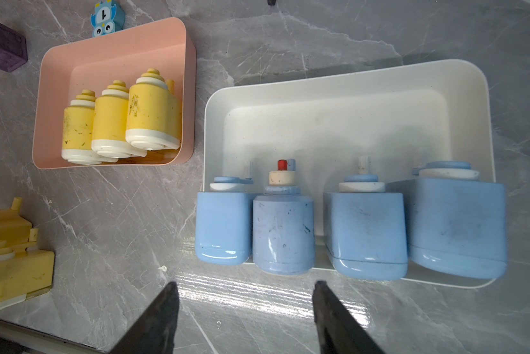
| required lateral move for the small blue cartoon toy at (108,17) | Left. |
| forward fingertip travel left to the small blue cartoon toy at (108,17) | 14.0 inches. |
| Tool tip up/down in camera frame to the small blue cartoon toy at (108,17) | Up. |
